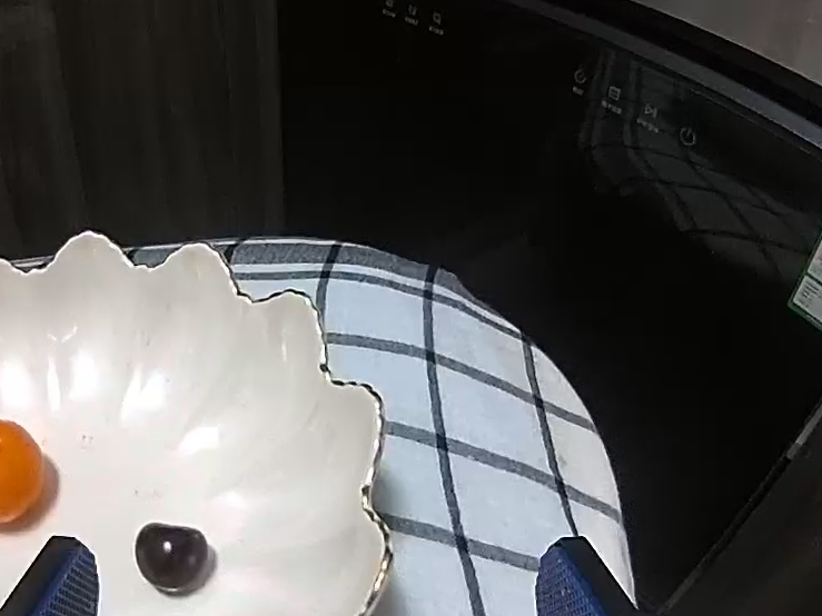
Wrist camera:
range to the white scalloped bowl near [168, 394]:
32cm
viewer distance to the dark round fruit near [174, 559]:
25cm
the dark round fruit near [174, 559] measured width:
3cm
